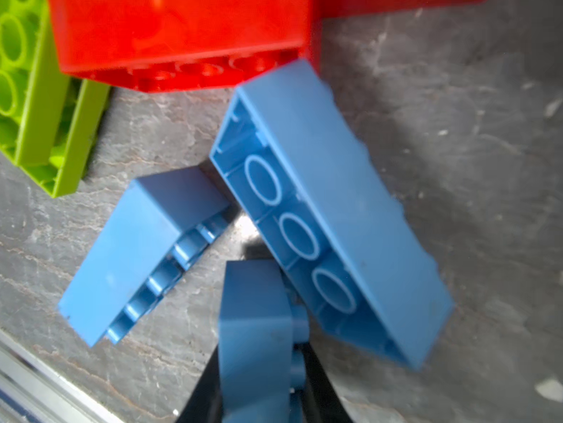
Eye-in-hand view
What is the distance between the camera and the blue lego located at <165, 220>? approximately 2.5in
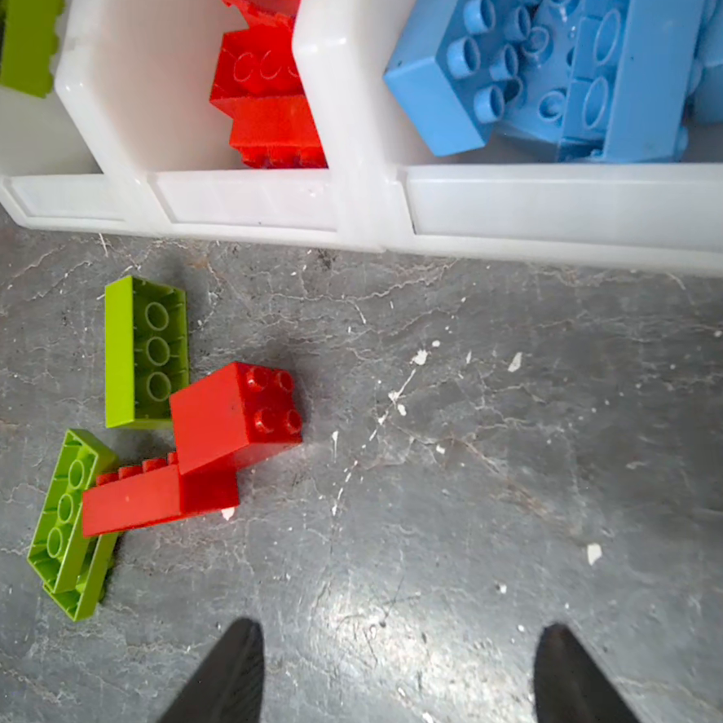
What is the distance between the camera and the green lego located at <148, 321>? approximately 10.3in
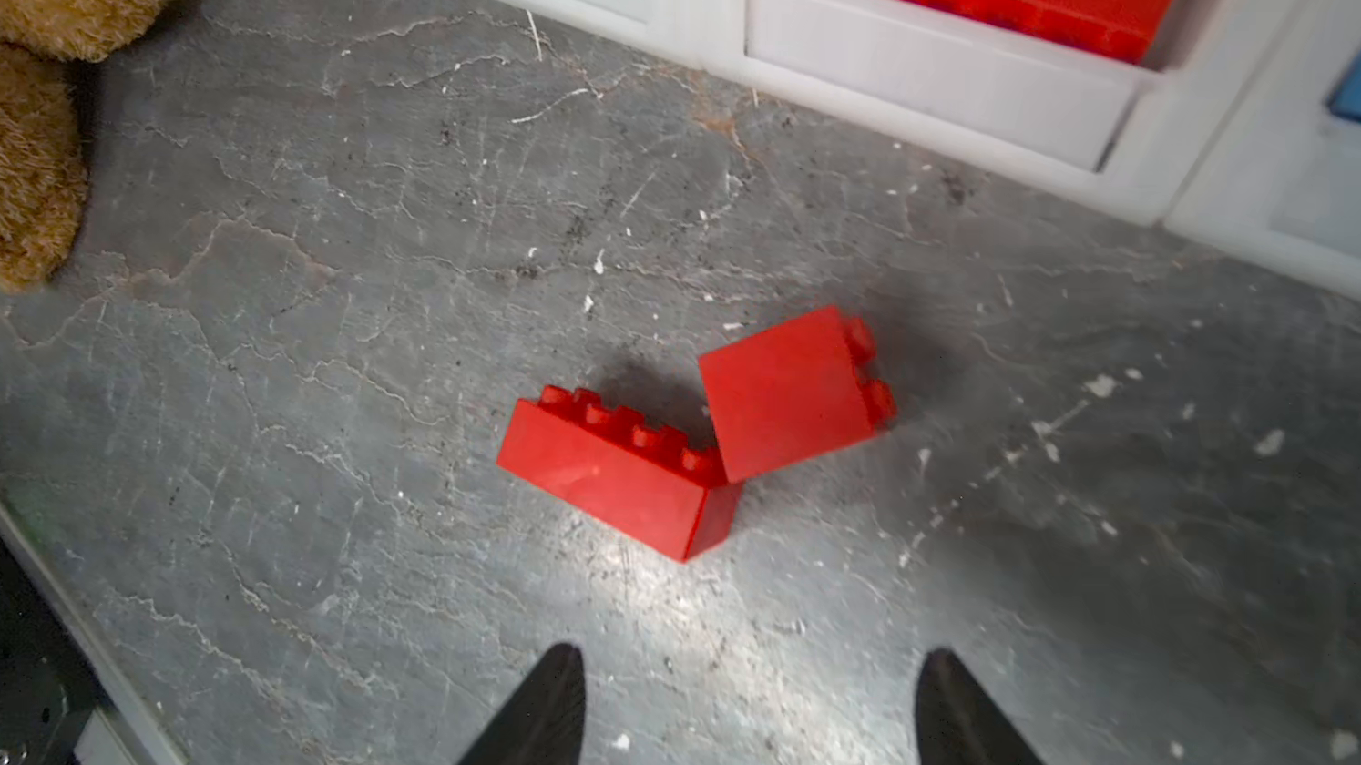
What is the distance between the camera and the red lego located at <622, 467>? approximately 6.3in
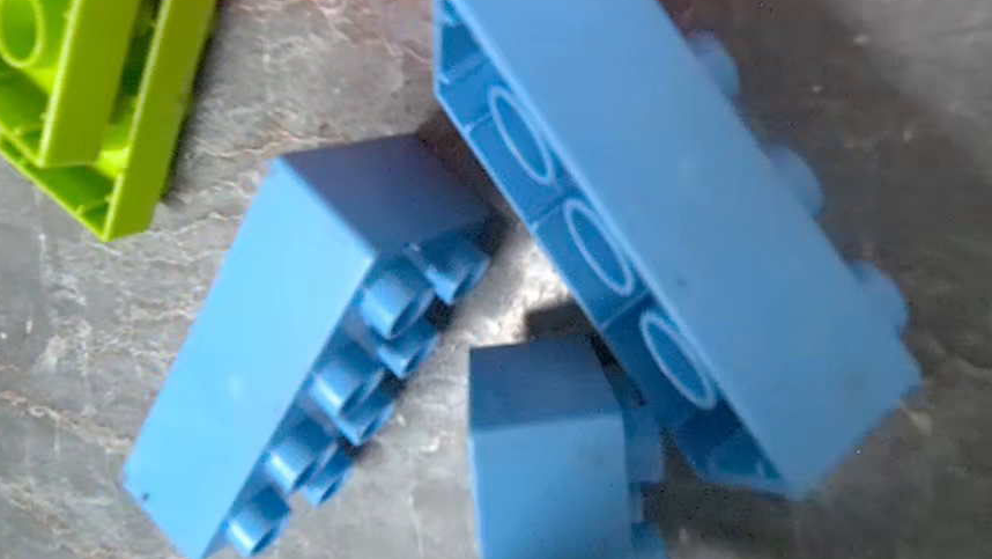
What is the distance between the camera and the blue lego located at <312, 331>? approximately 4.1in
